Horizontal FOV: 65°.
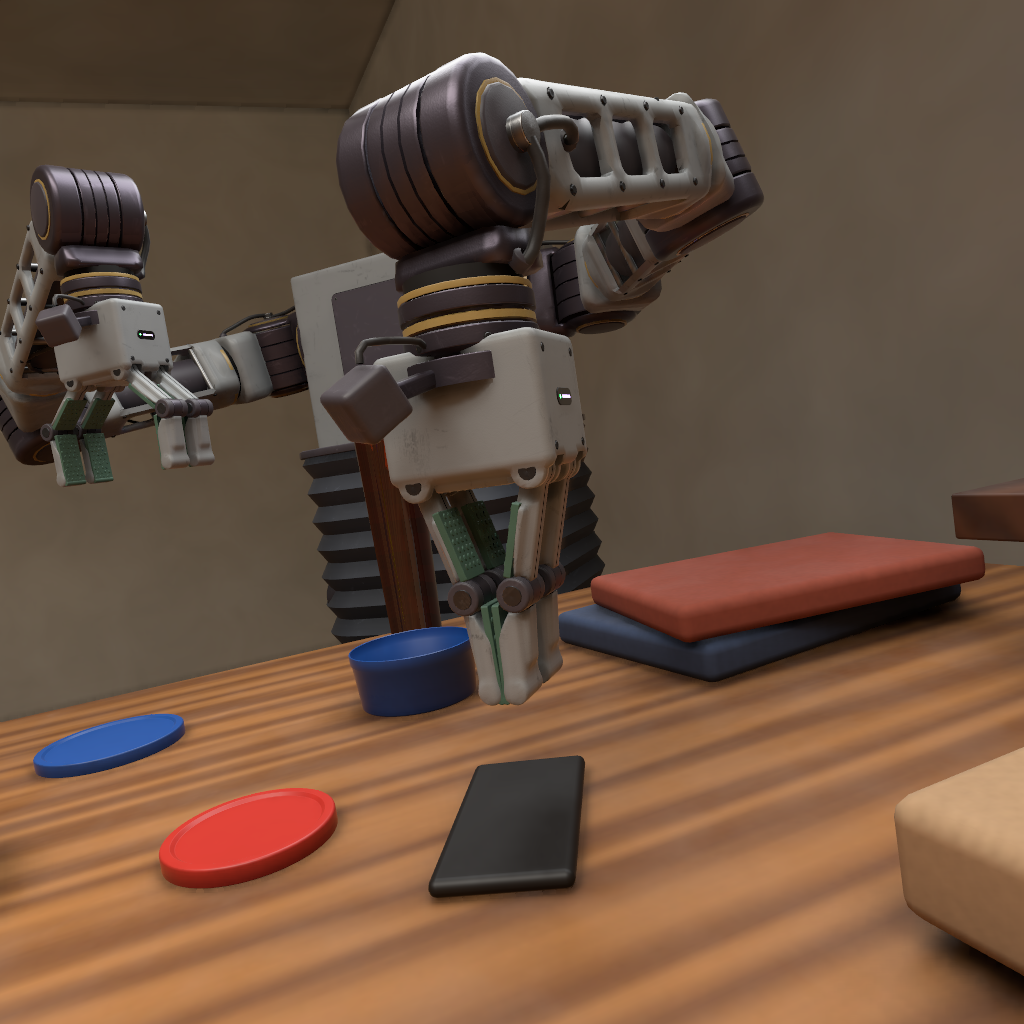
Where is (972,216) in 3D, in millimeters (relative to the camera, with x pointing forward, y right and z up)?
(1299, 744, 478)

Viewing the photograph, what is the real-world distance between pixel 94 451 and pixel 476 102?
57.3 centimetres

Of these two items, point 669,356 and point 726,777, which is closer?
point 726,777

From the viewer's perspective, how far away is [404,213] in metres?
0.35

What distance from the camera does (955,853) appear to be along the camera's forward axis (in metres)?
0.23

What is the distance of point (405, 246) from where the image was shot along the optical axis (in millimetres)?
371

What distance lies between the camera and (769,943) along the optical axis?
26.5 cm

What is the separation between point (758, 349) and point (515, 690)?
161.5cm

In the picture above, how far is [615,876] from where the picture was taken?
1.048ft

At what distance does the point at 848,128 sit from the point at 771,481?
2.402 ft

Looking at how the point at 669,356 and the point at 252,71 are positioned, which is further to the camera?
the point at 252,71

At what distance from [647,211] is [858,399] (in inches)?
46.00

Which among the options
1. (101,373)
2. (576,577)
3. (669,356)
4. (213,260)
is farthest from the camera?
(213,260)

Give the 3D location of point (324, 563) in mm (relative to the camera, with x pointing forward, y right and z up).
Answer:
(4542, -1059, -291)

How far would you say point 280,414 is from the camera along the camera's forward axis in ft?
14.57

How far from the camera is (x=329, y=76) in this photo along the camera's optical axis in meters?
4.17

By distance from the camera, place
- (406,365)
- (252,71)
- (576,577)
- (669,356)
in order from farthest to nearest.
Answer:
(252,71) > (669,356) > (576,577) > (406,365)

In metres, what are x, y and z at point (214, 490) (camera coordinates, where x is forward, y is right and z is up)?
(4.315, -1.596, 0.115)

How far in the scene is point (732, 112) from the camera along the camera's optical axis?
1760 millimetres

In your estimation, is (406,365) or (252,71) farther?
(252,71)

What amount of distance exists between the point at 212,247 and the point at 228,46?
3.202 feet

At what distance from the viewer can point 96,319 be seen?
674 mm

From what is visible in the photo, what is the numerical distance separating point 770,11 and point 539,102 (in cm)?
156.3
